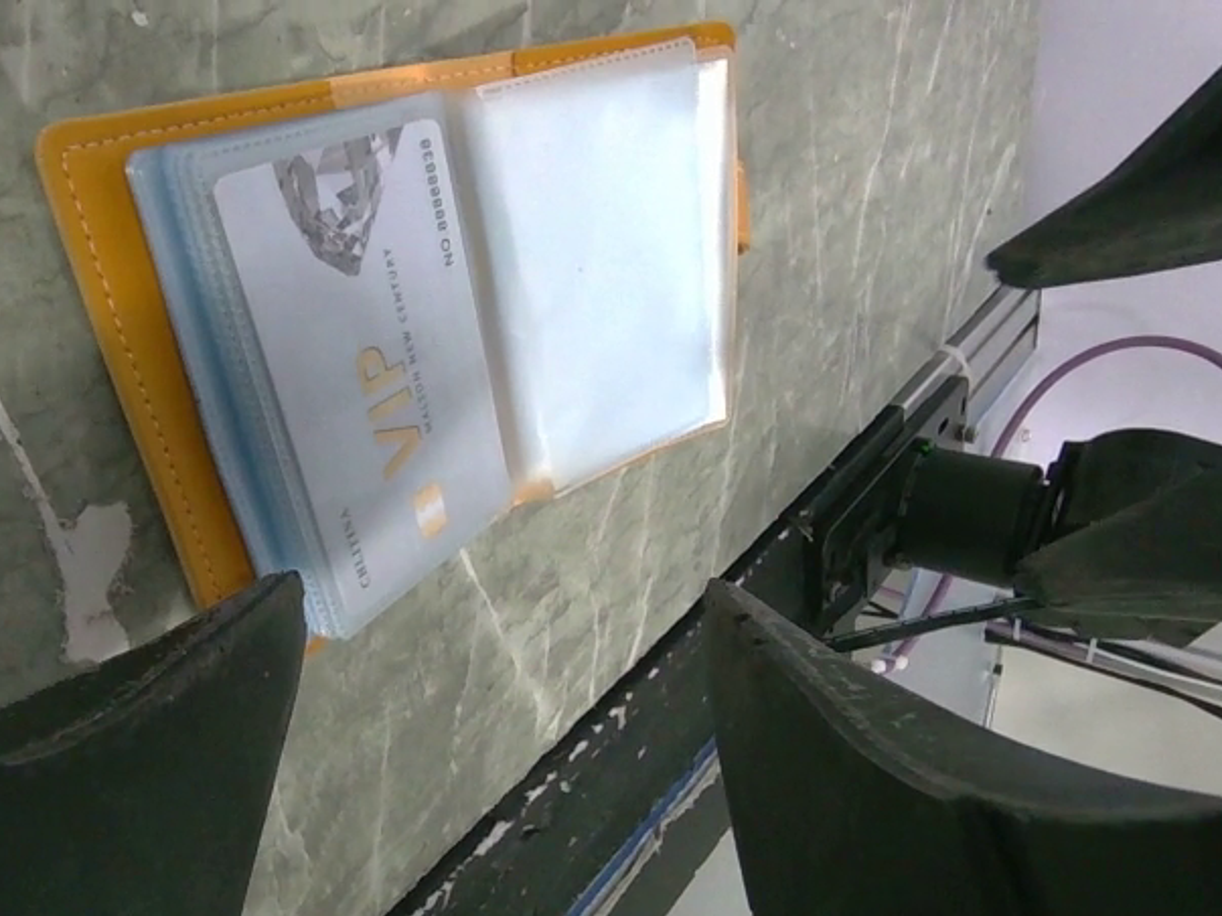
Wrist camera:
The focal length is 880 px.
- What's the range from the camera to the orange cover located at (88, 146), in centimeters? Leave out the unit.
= 12.6
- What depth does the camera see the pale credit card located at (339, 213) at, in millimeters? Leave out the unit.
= 155
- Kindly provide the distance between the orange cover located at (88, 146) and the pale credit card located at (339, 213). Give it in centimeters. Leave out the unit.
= 4.2
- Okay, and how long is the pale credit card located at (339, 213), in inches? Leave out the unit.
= 3.4
